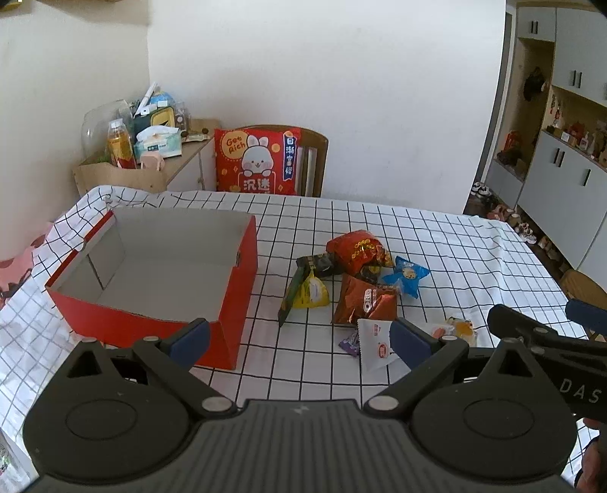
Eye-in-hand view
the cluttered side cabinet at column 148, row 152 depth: 0.736 m
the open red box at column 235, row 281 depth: 0.338 m
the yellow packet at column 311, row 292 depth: 0.416 m
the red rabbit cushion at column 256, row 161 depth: 1.094 m
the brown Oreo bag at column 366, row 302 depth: 0.384 m
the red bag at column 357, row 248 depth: 0.458 m
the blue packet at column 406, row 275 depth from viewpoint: 0.444 m
